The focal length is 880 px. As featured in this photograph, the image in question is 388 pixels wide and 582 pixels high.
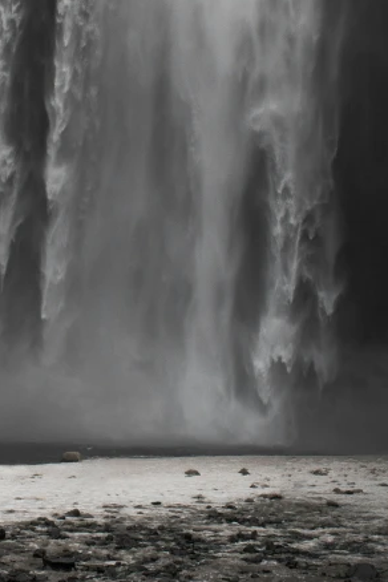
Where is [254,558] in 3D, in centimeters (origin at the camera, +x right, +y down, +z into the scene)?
(54, 240, 810)

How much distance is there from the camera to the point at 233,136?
85.0 ft

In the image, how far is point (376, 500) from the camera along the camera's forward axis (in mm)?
12300

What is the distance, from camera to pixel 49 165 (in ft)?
85.7

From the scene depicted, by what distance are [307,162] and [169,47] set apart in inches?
220

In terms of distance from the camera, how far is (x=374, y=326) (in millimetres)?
28446

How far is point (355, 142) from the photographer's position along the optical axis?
88.9ft

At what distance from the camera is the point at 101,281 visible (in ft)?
87.0

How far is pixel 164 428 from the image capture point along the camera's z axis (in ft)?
78.3

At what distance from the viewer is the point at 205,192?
1028 inches

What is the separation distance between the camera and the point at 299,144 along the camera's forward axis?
25.6 metres

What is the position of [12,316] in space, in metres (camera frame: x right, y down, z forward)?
(-5.53, 0.79, 26.70)

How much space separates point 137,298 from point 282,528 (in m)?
17.2

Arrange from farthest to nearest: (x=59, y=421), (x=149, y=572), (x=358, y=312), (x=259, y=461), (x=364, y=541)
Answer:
1. (x=358, y=312)
2. (x=59, y=421)
3. (x=259, y=461)
4. (x=364, y=541)
5. (x=149, y=572)

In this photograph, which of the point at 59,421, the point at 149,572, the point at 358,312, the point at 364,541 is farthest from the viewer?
the point at 358,312

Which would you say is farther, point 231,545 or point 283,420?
point 283,420

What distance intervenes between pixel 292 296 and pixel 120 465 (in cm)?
1032

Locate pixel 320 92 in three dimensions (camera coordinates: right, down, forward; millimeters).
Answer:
(3702, -5809, 25807)

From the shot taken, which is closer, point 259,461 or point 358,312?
point 259,461

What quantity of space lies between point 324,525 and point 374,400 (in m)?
18.6

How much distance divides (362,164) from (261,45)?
4808 mm

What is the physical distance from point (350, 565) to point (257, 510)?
3.24 meters

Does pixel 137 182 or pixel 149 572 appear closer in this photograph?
pixel 149 572
